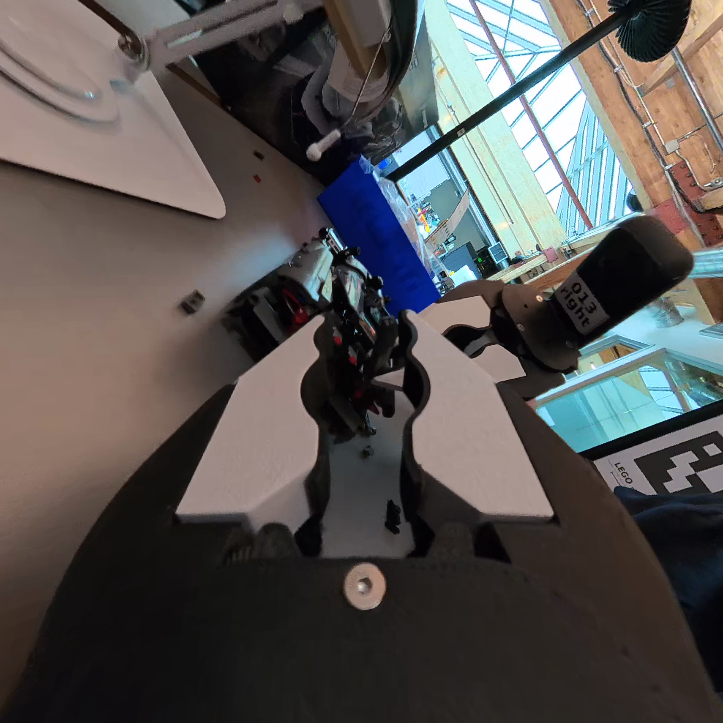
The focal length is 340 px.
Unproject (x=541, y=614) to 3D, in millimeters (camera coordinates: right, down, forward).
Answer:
(25, 34, 47)

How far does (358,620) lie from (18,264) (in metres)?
0.174

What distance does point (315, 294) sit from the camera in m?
0.202

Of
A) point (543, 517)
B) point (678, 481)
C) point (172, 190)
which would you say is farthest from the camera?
point (678, 481)

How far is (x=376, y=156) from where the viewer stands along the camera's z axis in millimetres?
690

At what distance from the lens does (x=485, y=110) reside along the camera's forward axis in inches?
54.77

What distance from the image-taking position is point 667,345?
3704 mm

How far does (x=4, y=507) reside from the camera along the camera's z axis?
102 millimetres

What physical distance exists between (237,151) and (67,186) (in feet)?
0.832

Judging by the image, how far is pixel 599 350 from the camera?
4711 mm

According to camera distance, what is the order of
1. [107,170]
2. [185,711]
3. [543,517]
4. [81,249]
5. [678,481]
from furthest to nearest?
[678,481] > [107,170] > [81,249] > [543,517] > [185,711]

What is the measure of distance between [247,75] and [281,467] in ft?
1.624

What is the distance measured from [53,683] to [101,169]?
0.227m

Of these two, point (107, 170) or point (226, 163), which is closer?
point (107, 170)

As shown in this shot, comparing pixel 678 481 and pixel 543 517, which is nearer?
pixel 543 517

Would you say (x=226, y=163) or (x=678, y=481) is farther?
(x=678, y=481)

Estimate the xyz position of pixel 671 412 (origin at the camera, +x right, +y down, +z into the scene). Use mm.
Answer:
(3432, 545, 3733)

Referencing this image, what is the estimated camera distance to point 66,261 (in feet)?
0.491

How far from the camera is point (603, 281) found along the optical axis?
0.209 metres

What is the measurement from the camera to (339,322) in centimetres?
21.0

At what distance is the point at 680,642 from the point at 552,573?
16 mm

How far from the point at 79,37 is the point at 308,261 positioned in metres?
0.204

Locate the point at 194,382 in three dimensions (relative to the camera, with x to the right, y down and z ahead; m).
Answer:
(-0.088, 0.010, 0.181)
